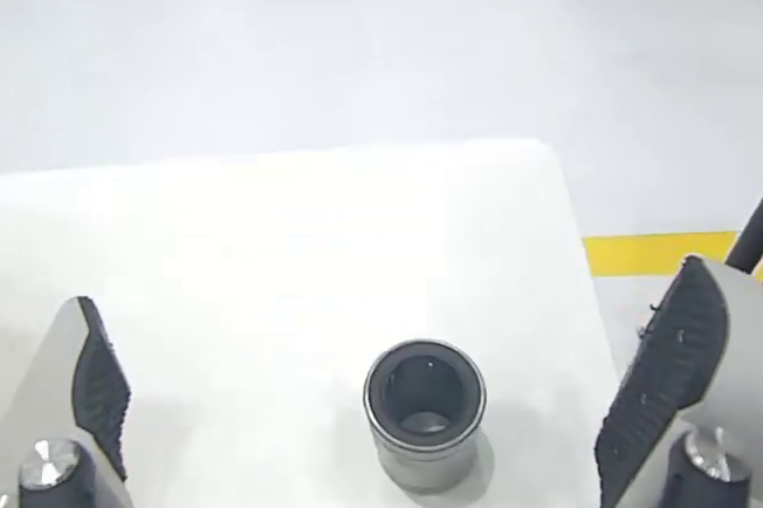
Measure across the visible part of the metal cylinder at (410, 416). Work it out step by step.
Actual span: about 4.8 cm
Opposite edges: (366, 416), (482, 416)
Apparent span = 482 - 366 = 116 px
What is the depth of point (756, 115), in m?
1.317
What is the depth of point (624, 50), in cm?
153.7
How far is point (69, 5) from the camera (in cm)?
215.0
